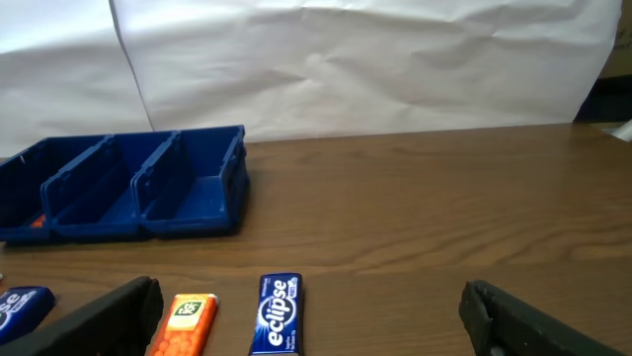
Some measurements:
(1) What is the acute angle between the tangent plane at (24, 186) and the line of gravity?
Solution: 2°.
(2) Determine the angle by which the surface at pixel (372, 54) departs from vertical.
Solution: 2°.
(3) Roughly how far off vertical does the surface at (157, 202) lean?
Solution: 8°.
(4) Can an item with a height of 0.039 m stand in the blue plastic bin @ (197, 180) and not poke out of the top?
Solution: Yes.
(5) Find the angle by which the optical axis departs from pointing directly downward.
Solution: 60°.
